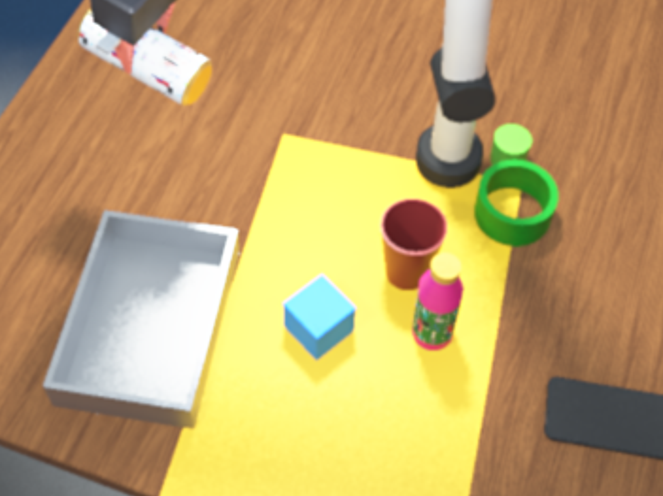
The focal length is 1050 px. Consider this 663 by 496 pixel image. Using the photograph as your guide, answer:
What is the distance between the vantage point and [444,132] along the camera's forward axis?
48.30 inches

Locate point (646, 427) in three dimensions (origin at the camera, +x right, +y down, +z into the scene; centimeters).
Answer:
(33.6, 19.1, 112.2)

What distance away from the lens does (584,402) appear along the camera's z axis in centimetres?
113.5

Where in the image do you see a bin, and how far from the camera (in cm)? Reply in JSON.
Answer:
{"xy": [144, 319], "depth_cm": 118.4}

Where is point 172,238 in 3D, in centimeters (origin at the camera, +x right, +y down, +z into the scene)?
(-18.4, -1.1, 122.0)

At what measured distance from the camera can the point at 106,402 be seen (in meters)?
1.097

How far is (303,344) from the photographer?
1.166 metres

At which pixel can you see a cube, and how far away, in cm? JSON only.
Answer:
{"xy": [320, 317], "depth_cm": 112.9}

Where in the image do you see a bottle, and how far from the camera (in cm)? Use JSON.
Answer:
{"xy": [439, 304], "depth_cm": 108.5}

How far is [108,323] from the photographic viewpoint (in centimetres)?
118.1

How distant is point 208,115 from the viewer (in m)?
1.345

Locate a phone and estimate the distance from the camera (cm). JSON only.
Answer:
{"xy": [618, 419], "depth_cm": 112.6}

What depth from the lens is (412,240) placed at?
121.6 centimetres

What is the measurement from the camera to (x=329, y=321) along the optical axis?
1.127 metres

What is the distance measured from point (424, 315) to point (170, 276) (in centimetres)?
30.3
